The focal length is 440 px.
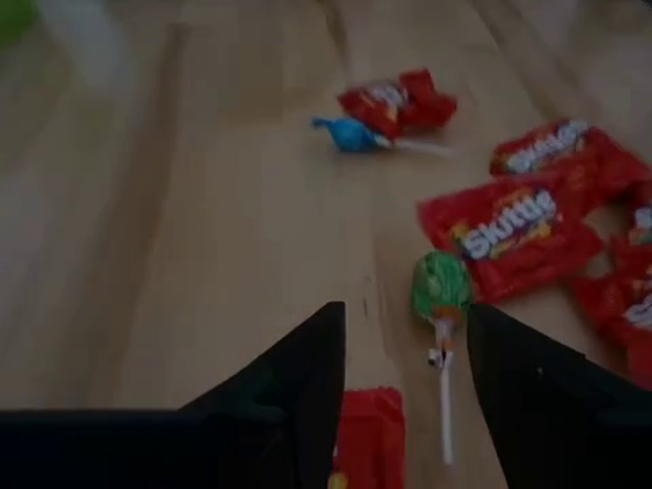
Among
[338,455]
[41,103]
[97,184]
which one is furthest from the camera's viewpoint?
[41,103]

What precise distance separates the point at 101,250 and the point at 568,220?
227mm

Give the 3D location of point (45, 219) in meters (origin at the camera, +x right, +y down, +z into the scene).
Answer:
(-0.144, -0.013, 0.243)

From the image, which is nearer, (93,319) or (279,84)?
(93,319)

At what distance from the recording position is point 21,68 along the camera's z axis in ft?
1.138

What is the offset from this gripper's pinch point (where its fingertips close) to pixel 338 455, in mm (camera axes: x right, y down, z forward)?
(-17, 51, 39)

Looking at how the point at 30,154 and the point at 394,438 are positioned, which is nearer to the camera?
the point at 394,438

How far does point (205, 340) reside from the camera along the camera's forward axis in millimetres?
192

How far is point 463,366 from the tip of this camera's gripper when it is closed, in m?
0.084

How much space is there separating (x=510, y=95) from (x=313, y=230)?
0.632 feet

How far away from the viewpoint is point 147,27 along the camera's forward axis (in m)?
0.390

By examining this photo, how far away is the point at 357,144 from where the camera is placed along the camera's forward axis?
26.7cm

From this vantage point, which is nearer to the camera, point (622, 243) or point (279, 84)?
point (622, 243)

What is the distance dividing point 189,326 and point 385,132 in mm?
157

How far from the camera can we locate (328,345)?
80 millimetres

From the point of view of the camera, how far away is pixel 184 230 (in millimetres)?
234

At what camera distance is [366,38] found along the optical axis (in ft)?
1.222

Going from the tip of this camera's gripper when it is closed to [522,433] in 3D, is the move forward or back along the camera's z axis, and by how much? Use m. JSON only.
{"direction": "back", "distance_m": 0.034}

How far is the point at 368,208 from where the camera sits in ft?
0.787

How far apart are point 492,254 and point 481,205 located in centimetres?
3.2

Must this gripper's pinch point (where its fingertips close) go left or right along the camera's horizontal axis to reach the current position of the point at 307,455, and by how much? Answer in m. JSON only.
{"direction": "left", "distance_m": 0.025}

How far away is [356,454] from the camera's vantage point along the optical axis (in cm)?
14.7

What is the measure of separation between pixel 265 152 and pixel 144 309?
0.118m

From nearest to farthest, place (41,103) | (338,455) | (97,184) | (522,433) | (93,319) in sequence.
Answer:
(522,433)
(338,455)
(93,319)
(97,184)
(41,103)

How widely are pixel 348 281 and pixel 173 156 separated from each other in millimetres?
140

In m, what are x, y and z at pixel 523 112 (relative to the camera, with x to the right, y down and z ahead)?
(0.140, -0.094, 0.298)

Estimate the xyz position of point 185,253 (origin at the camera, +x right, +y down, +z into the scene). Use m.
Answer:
(-0.068, 0.004, 0.224)
